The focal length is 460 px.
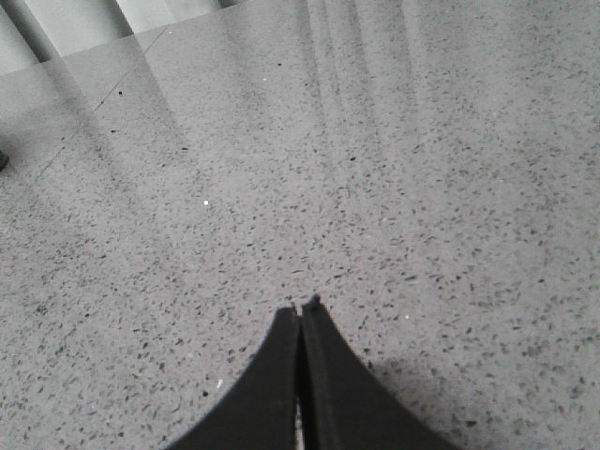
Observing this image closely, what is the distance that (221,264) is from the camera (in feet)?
0.69

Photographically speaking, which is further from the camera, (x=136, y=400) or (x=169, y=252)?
(x=169, y=252)

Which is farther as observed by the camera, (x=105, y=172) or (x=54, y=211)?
(x=105, y=172)

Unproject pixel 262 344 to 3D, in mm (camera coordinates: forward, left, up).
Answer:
(93, 8, -26)

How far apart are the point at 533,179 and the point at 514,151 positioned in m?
0.02

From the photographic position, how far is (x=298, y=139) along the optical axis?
0.28 metres

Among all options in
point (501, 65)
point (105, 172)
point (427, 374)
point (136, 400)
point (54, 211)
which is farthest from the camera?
point (105, 172)

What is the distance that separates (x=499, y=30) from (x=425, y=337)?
0.810 ft

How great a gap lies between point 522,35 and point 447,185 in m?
0.15

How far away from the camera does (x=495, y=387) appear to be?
0.437ft

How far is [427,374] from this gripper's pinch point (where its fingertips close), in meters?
0.05

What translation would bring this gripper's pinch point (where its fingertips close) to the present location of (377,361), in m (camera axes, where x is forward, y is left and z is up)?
(0.033, -0.023, -0.016)

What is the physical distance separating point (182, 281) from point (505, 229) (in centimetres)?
13.9

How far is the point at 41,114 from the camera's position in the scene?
475 millimetres

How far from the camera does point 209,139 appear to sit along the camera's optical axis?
12.44 inches

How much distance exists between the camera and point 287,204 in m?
0.23

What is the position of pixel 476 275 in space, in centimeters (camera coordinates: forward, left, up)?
(16.5, -6.2, -2.1)

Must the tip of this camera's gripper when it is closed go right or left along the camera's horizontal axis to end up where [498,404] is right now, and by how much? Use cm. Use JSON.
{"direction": "right", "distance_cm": 5.4}

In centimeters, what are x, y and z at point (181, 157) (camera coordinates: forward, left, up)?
(30.7, 8.2, 3.8)

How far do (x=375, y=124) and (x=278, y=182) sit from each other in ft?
0.22

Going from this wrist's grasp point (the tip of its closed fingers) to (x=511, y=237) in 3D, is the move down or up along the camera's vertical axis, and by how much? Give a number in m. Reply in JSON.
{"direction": "up", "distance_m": 0.023}

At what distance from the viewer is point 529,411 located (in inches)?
4.96

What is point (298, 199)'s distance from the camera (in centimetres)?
23.2

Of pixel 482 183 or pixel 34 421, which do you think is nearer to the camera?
pixel 34 421

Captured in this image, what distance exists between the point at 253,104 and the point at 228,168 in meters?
0.08

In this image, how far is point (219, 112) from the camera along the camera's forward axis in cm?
34.7

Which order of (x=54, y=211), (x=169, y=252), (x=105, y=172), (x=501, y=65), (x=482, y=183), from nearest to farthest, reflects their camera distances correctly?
1. (x=482, y=183)
2. (x=169, y=252)
3. (x=501, y=65)
4. (x=54, y=211)
5. (x=105, y=172)
